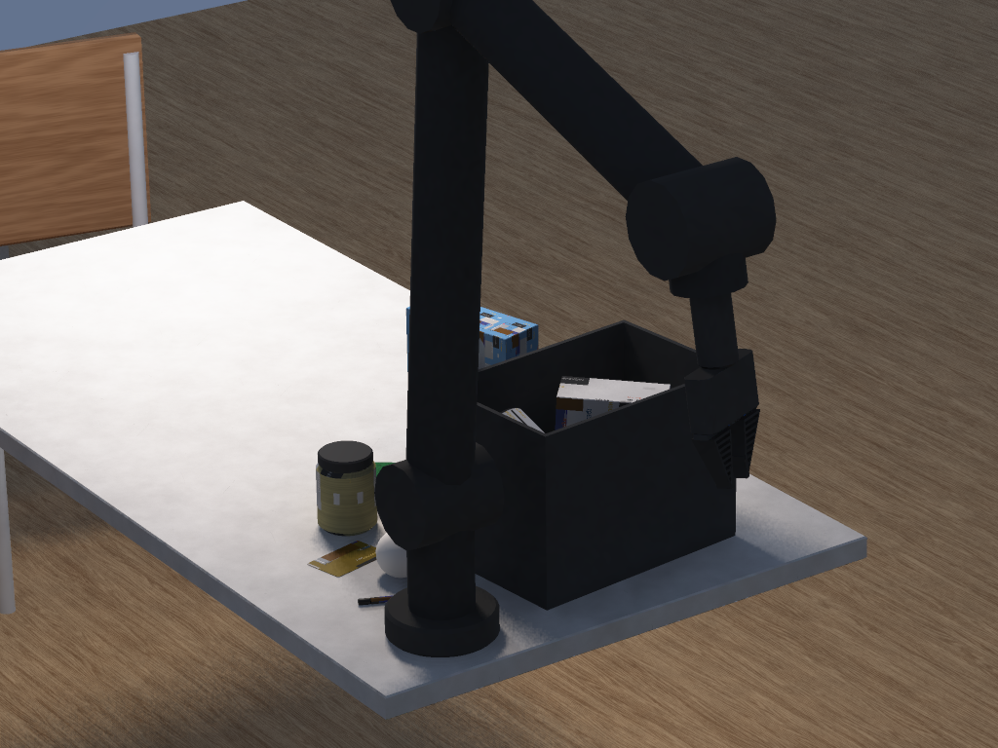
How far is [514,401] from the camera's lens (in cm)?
439.6

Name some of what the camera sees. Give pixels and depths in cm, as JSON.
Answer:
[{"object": "jar", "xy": [346, 488], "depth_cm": 441.4}]

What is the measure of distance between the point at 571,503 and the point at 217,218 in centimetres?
137.5

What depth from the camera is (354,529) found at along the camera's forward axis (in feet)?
14.557

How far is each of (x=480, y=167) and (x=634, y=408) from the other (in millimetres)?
445

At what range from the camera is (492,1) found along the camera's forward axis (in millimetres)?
3775

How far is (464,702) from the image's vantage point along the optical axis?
19.282 feet

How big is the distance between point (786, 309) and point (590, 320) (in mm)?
397

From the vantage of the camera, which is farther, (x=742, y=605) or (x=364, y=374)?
(x=742, y=605)

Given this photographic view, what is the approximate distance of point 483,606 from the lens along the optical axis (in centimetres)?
419.0

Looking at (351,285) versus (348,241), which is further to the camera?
(348,241)

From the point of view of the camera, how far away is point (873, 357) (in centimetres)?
715.3

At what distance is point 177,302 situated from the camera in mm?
5149

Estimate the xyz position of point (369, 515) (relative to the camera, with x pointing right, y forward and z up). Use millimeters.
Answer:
(-156, 4443, -171)

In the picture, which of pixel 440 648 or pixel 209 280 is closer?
pixel 440 648

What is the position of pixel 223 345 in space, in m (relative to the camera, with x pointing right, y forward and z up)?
(-0.374, 5.003, 0.039)

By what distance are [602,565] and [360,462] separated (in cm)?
33.1

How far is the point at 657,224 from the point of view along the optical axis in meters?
3.567
